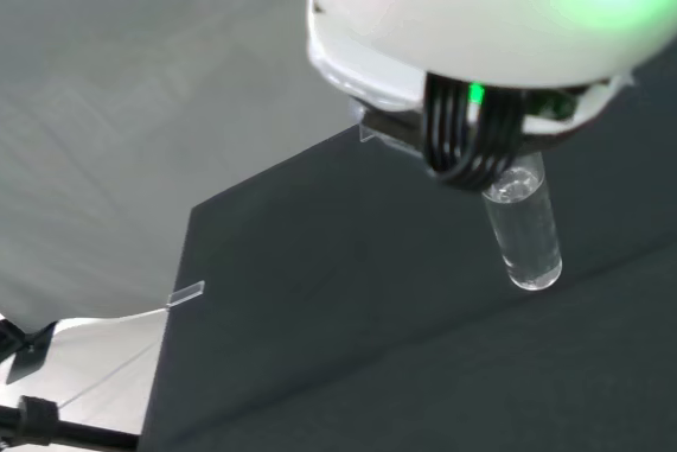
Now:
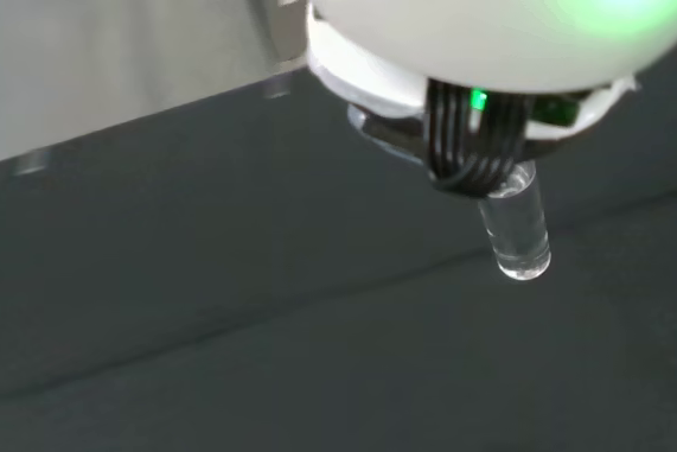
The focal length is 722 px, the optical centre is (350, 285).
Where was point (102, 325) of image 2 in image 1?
[494, 267]
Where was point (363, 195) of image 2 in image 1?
out of view
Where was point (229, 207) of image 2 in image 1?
[602, 133]
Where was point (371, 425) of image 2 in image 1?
out of view
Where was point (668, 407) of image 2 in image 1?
out of view
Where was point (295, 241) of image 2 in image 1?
out of view
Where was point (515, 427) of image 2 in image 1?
out of view
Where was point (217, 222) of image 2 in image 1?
[593, 151]
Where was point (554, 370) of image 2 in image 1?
out of view
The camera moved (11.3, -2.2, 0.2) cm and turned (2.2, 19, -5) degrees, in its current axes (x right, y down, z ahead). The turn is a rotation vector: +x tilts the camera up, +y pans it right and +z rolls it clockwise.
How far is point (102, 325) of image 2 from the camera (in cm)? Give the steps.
Match in image 1: (494, 267)
Lens distortion: small
Without the rotation = (494, 267) rotated by (-2.2, -19, 5) degrees = (252, 297)
Parallax in x = 252 - 102 = 150 px
Pixels from centre = 252 - 350 = -98 px
Depth = (focal length * move right - pixels from centre * move ahead) / parallax = (722 * 11.3 - (-98) * 0.2) / 150 = (8158.6 - (-19.6)) / 150 = 8178.2 / 150 = 54.5 cm
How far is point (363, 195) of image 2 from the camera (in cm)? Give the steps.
Match in image 1: out of view, so can't triangulate
Depth by eye: about 59.8 cm
